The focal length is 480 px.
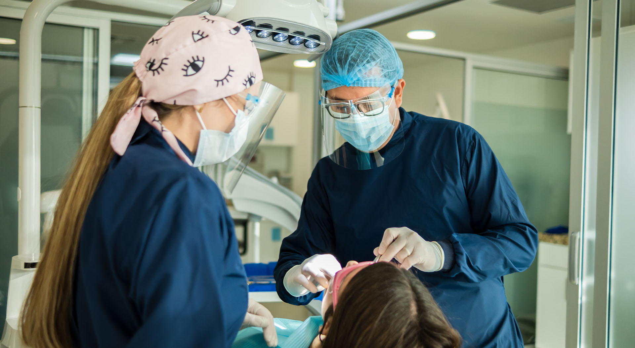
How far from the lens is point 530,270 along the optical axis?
351 cm

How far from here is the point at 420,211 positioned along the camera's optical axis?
122 centimetres

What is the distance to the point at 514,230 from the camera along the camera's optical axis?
3.76ft

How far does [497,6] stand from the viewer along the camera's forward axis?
332 cm

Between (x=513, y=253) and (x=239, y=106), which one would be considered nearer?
(x=239, y=106)

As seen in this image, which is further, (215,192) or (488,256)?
(488,256)

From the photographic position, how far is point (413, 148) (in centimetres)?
128

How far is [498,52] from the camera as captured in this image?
4.80m

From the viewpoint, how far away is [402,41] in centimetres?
455

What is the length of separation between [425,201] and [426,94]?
4245 millimetres

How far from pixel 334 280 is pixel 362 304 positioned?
16 centimetres

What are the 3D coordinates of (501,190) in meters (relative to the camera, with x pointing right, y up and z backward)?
(0.44, -0.04, -1.16)

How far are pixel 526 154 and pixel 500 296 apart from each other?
245 centimetres

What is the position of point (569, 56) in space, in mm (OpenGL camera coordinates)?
(2202, 1032, -4219)

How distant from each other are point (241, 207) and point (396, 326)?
4.96 ft

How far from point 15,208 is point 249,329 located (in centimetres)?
142

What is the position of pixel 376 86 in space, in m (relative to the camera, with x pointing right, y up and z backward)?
(0.15, 0.23, -1.24)

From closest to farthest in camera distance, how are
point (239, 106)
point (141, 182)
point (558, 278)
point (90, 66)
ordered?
1. point (141, 182)
2. point (239, 106)
3. point (90, 66)
4. point (558, 278)

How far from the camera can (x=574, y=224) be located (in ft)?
5.16

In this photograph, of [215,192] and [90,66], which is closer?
[215,192]

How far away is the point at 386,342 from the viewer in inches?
29.4

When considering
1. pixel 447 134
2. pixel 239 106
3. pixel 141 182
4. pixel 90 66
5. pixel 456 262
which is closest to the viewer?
pixel 141 182

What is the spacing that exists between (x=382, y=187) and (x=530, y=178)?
8.20 ft
